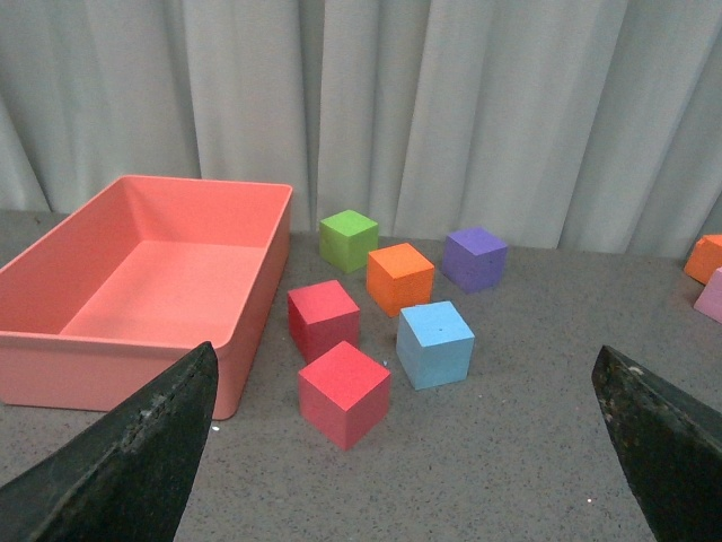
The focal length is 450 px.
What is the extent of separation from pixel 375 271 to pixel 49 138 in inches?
22.24

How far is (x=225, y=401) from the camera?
0.404m

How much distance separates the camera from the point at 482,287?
0.616 meters

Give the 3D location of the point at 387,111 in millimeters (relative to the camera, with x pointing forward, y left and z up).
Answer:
(645, -39, 239)

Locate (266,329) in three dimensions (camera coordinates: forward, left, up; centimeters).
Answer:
(53.1, 11.0, -6.1)

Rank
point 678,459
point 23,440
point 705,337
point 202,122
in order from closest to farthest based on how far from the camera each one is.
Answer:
point 678,459 < point 23,440 < point 705,337 < point 202,122

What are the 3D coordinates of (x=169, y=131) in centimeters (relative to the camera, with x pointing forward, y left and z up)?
(67.2, 28.6, 21.9)

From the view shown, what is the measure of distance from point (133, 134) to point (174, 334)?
1.095 ft

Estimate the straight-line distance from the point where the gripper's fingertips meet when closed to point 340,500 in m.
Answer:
0.306

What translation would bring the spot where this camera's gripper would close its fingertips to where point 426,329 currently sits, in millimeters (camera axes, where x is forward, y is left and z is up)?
(349, -56, -33)

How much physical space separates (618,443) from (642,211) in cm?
73.2

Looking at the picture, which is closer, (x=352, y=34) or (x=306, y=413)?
(x=306, y=413)

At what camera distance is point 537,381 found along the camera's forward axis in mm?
483

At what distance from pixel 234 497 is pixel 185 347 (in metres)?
0.127

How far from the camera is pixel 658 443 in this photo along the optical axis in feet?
0.264

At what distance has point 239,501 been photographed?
0.356m

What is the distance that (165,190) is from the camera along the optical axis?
25.21 inches

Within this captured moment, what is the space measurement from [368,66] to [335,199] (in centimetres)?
19.8

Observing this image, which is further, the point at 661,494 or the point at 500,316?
the point at 500,316

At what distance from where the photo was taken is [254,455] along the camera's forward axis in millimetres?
391

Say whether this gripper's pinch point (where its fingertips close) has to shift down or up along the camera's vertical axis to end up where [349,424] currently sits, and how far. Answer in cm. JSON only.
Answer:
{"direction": "down", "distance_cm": 10.5}

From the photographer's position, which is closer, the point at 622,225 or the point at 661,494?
the point at 661,494

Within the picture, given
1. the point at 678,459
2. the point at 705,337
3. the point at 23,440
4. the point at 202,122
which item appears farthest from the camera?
the point at 202,122

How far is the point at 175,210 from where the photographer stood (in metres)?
0.657

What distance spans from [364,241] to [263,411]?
290mm

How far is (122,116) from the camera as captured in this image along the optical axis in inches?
25.24

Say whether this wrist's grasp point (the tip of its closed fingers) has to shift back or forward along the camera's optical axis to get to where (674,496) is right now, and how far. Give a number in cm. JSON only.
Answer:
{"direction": "back", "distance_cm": 2.4}
